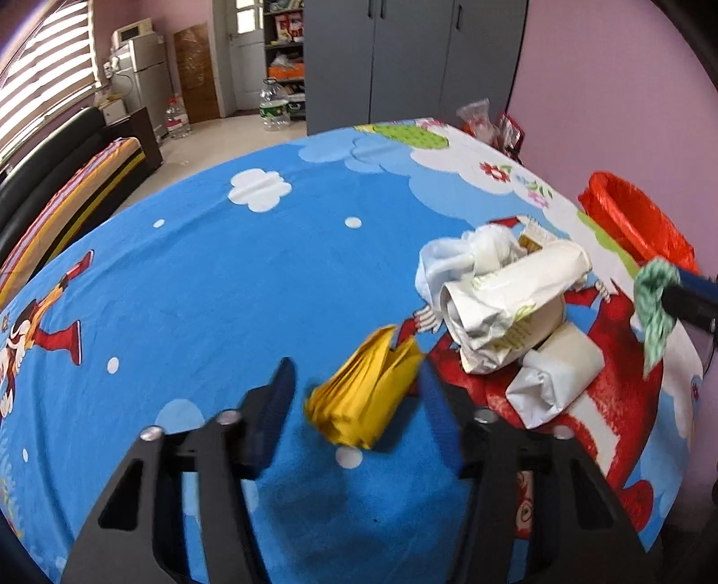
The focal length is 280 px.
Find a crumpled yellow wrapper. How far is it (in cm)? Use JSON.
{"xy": [366, 402], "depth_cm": 10.3}
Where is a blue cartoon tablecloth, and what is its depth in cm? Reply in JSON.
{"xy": [225, 288], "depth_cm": 16.8}
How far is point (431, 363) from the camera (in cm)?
11.0
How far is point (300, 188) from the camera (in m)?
0.237
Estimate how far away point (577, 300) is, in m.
0.169
